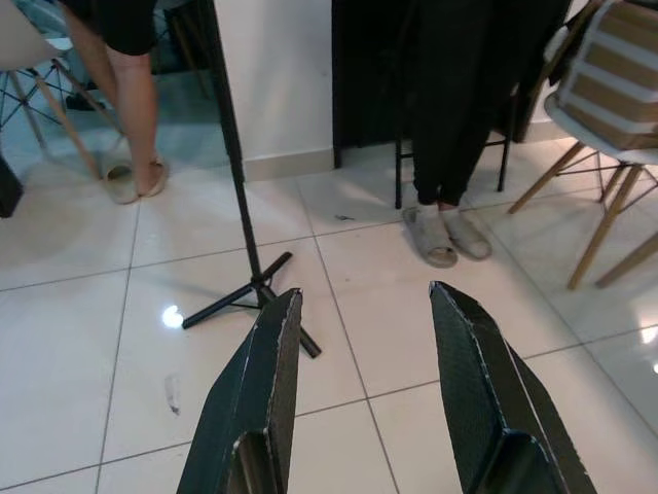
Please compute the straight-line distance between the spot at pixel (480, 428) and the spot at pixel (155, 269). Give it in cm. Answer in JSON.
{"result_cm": 119.6}
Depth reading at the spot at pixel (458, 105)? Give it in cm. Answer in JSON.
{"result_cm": 99.1}
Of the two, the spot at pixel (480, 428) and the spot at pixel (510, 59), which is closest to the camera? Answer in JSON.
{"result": "spot at pixel (480, 428)"}
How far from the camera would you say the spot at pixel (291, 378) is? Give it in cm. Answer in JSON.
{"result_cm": 8.8}
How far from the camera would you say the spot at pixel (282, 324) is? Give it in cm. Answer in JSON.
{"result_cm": 8.9}
